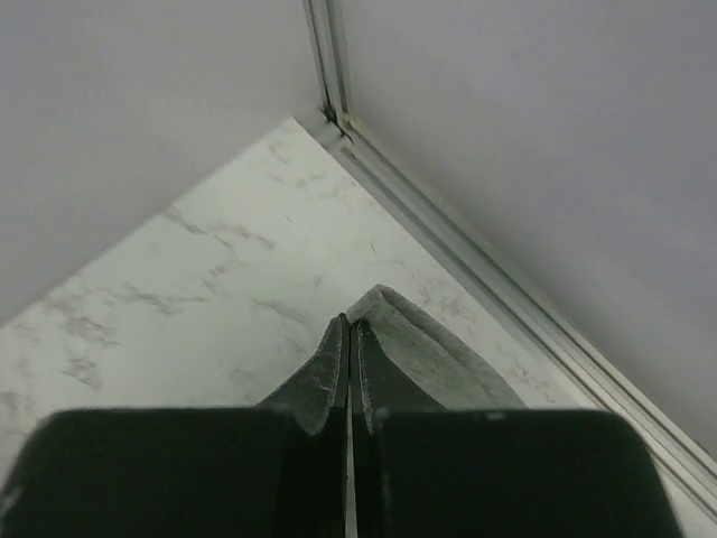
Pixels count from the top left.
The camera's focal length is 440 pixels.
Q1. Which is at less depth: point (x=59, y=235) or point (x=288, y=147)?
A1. point (x=59, y=235)

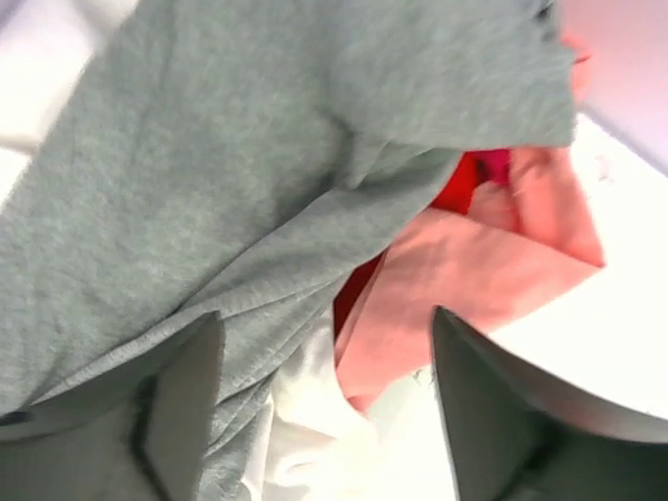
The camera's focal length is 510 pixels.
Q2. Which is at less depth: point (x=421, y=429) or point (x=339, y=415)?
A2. point (x=339, y=415)

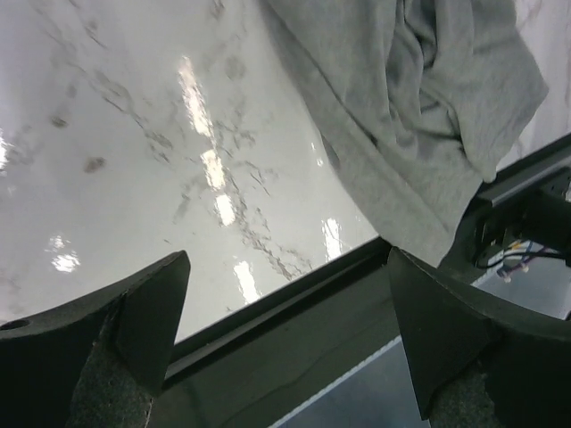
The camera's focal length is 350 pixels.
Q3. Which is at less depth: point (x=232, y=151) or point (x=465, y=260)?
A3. point (x=232, y=151)

